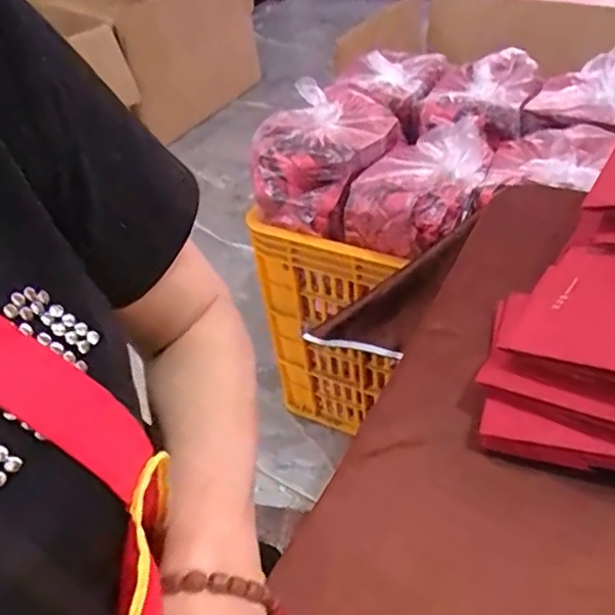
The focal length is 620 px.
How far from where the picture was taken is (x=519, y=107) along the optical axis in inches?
33.86

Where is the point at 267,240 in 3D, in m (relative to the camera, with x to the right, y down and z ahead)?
(-0.056, -0.092, 0.850)

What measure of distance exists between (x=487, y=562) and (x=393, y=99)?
725 mm

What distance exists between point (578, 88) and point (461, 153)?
11.34 inches

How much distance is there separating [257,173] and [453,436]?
1.652 feet

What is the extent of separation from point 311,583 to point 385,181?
0.500 m

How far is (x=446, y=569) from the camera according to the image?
1.199ft

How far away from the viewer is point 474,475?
0.405 metres

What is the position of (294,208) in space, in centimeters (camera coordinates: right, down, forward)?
(-1.7, -12.9, 80.8)

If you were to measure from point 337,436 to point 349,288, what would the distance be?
1.162ft

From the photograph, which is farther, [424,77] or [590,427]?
[424,77]

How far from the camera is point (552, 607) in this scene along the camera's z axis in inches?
13.53

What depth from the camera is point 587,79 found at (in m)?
0.899

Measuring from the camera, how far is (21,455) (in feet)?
0.616

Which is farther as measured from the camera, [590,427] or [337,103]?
[337,103]

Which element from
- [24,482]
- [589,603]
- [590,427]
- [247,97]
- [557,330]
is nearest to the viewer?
[24,482]

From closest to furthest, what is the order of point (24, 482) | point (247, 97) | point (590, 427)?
point (24, 482), point (590, 427), point (247, 97)

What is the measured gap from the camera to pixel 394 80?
3.087ft

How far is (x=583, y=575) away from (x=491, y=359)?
14.0 cm

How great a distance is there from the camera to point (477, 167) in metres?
0.772

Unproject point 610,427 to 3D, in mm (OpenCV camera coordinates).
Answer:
(185, 73, 376)

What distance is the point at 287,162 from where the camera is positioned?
778 millimetres

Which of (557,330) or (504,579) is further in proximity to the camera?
(557,330)
